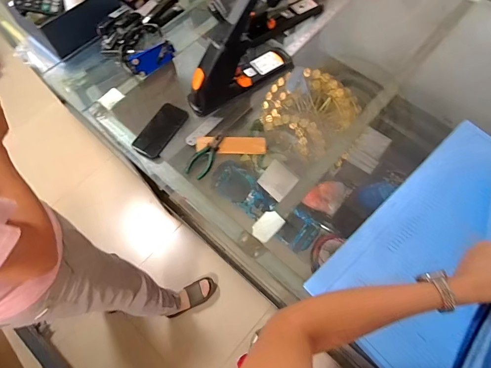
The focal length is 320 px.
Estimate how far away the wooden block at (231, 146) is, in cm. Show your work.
Edge pixels: (195, 144), (266, 146)
Real span across the line of sight ≈ 18.1 cm
Apparent span = √((266 - 195)² + (146 - 144)²) = 71 px
Depth = focal length · real span / apparent span = 320 · 18.1 / 71 = 81.6 cm
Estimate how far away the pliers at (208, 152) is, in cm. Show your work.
Edge pixels: (223, 136), (196, 178)
Real span across the line of sight ≈ 12.7 cm
Apparent span = √((223 - 196)² + (178 - 136)²) = 50 px
Depth = focal length · real span / apparent span = 320 · 12.7 / 50 = 81.3 cm
